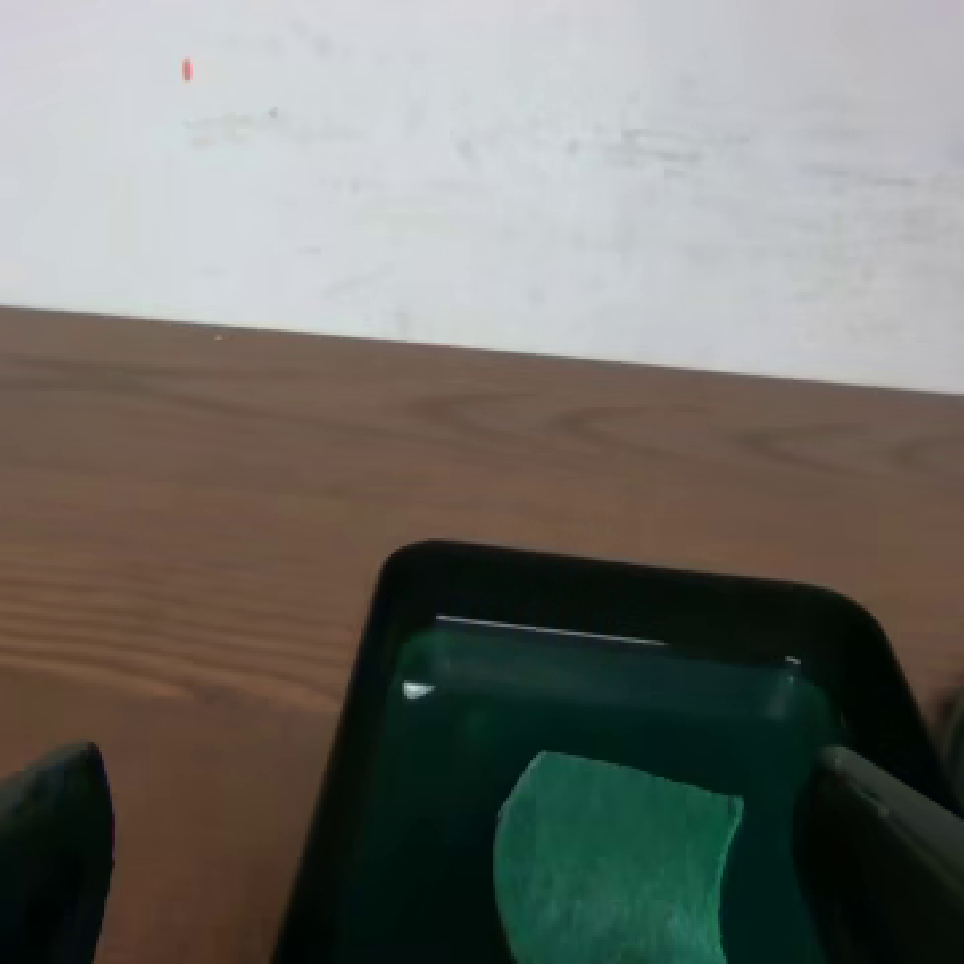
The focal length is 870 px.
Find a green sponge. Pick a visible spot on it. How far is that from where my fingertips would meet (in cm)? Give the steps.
Where the fingertips would meet: at (447, 791), depth: about 9.5 cm
Green sponge: at (614, 834), depth: about 24.7 cm
Forward = object depth - fingertip depth = 24.7 - 9.5 = 15.2 cm
Right of the fingertips: about 4.6 cm
Down from the fingertips: about 6.6 cm
Straight-line distance = sqrt(forward^2 + right^2 + down^2) = sqrt(15.2^2 + 4.6^2 + 6.6^2) = 17.2 cm
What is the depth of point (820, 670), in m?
0.340
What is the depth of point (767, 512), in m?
0.464
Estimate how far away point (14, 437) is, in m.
0.475
